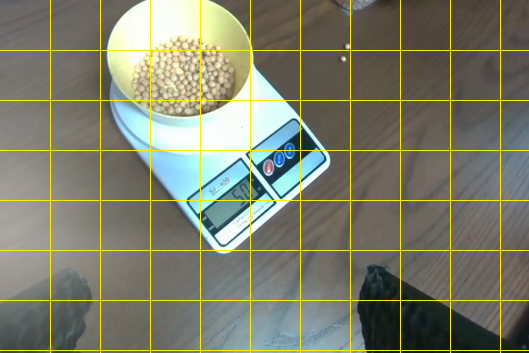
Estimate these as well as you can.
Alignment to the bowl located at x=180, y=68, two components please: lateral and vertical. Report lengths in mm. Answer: Left: 44 mm; up: 34 mm
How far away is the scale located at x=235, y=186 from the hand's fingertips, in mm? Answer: Roughly 205 mm
